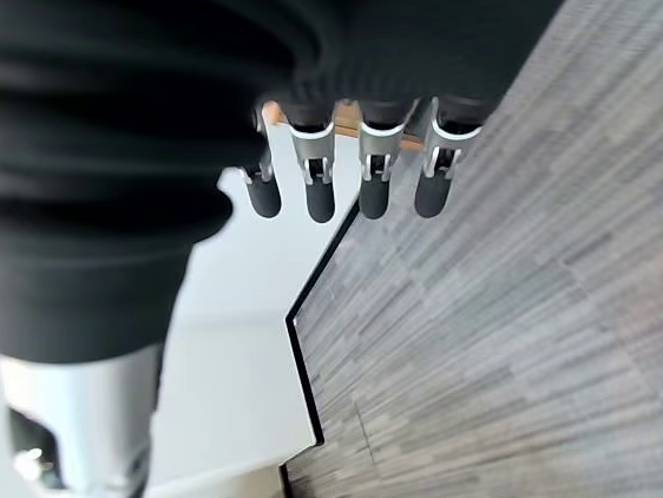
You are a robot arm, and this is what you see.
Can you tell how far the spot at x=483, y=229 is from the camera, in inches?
32.8

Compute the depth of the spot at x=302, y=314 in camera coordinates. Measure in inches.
62.6

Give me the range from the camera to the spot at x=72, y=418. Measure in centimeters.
7.6

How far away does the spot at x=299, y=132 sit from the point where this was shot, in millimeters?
142

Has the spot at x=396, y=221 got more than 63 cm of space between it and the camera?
Yes.

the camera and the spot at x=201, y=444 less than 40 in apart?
No.

